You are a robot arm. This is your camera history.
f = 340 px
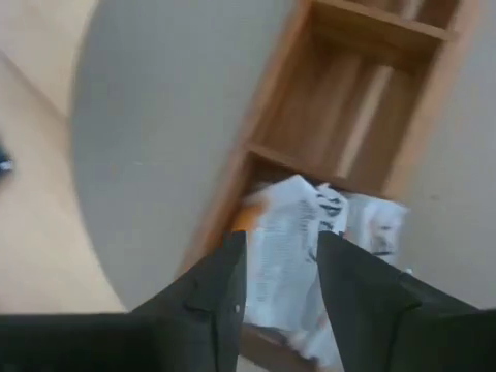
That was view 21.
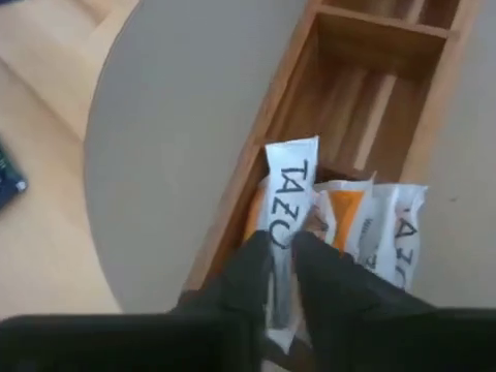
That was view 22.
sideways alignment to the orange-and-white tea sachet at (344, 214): right 0.022m
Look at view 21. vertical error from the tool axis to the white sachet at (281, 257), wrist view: down 0.017m
